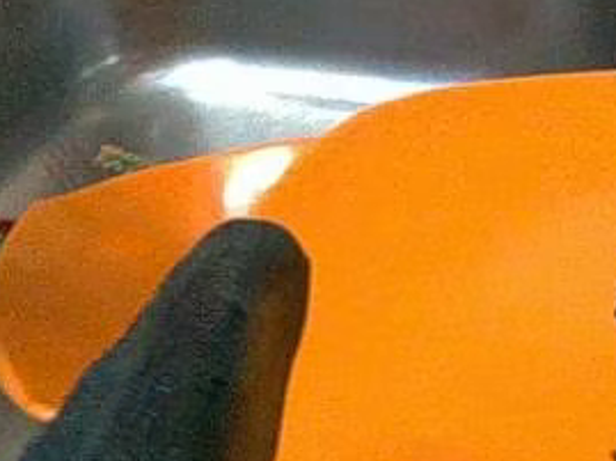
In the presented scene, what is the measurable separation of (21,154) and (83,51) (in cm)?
6.7

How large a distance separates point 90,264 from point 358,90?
26.7 cm

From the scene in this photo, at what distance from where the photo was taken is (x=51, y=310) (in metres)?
0.27

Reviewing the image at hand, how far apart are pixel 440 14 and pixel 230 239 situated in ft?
1.30

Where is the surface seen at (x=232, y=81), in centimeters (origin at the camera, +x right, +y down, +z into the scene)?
(-4.3, -8.6, 53.2)

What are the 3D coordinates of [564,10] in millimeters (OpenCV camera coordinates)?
(120, -103, 415)

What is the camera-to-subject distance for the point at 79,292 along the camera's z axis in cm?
26.9

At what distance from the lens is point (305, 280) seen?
0.10 m

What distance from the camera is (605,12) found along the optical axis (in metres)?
0.38

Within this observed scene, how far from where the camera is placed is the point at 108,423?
7.0 cm

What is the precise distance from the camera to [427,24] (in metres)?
0.47

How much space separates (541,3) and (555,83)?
218mm

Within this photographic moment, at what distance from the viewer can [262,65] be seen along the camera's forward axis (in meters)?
0.53

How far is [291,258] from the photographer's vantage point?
0.319 ft

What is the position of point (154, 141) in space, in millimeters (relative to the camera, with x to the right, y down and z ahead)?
(-84, -50, 517)

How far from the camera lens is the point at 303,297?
0.334 feet
